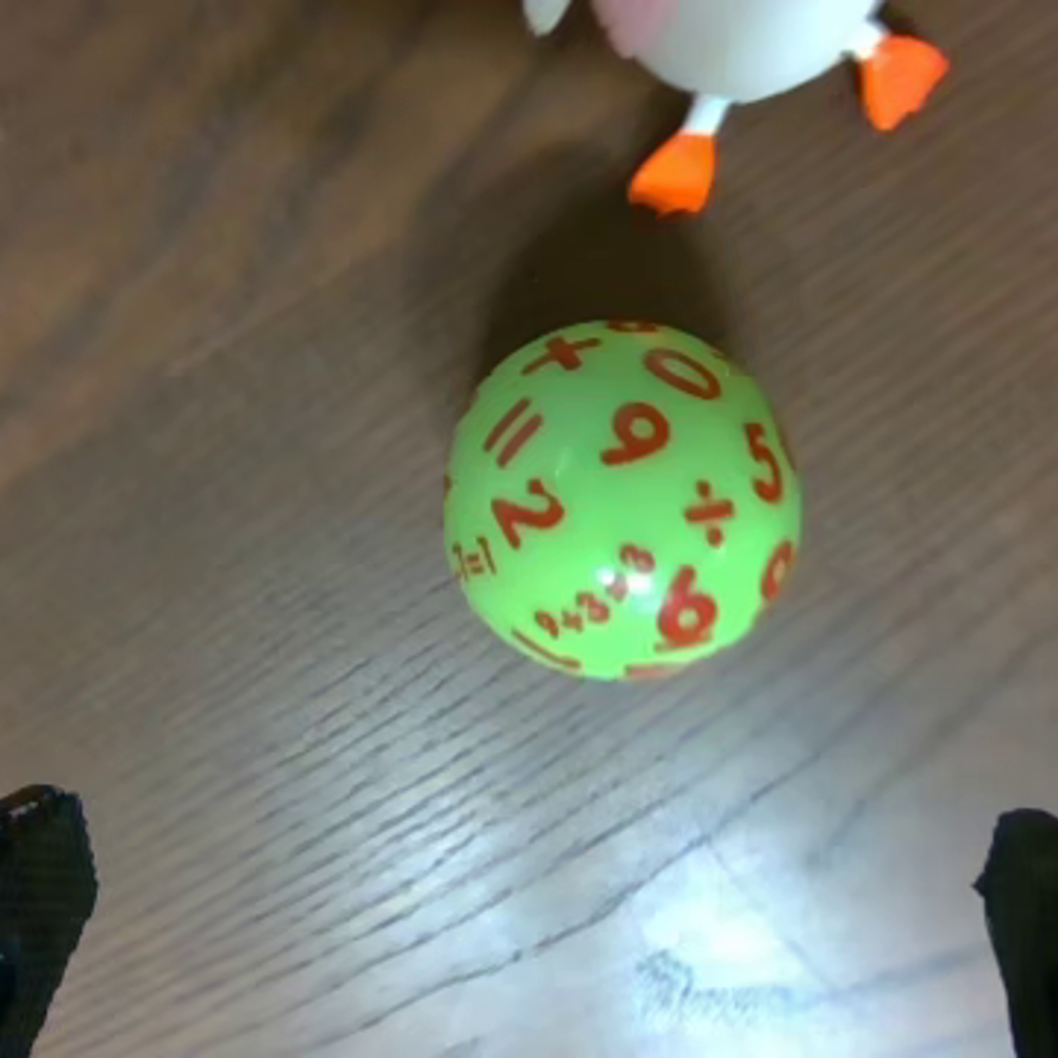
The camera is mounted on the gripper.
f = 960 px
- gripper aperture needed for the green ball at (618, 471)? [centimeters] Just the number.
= 5.9
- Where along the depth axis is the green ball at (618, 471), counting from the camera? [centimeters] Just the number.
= 14.7
